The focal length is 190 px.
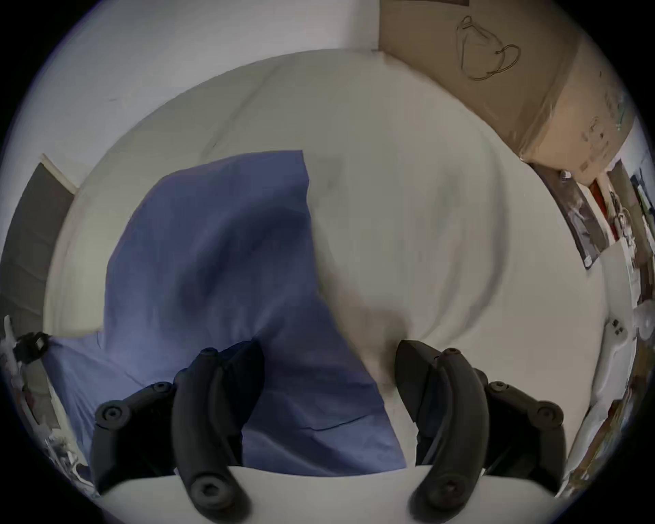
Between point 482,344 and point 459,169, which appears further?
point 459,169

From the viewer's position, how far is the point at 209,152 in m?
0.151

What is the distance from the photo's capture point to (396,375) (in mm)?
89

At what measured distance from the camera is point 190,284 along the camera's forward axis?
4.23 inches

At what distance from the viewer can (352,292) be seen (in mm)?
99

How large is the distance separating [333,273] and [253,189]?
0.080m

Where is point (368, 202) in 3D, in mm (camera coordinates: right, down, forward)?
(26, -37, 116)

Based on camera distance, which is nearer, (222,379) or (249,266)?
(222,379)

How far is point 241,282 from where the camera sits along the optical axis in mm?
109

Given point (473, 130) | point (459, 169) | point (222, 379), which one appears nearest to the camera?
point (222, 379)

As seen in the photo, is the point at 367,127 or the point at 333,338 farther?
the point at 367,127

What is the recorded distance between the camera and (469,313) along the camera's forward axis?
3.55 inches

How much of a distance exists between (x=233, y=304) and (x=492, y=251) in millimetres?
171

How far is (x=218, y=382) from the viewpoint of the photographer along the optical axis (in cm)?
5.9

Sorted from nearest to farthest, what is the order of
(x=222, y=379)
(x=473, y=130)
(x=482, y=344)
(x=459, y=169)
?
(x=222, y=379)
(x=482, y=344)
(x=459, y=169)
(x=473, y=130)

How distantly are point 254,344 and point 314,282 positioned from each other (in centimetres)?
4.8

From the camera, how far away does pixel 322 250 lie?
10.8 cm

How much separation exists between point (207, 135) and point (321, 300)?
8.85 inches

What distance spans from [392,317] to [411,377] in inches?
1.32

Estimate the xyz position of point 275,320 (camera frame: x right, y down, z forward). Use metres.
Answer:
(-0.028, 0.032, 0.100)

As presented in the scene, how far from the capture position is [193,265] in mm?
113

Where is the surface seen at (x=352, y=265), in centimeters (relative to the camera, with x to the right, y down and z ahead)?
(1.3, 0.2, 10.4)

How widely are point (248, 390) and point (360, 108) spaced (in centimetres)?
25.1
